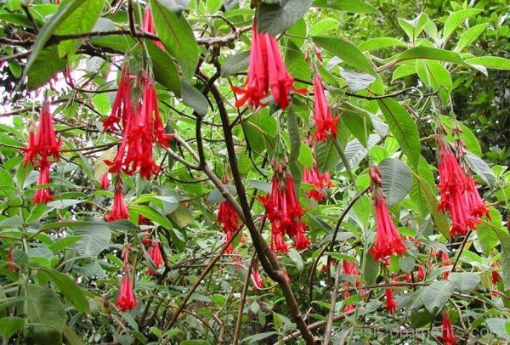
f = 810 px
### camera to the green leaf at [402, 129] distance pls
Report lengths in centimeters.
Roughly 70.6 centimetres.

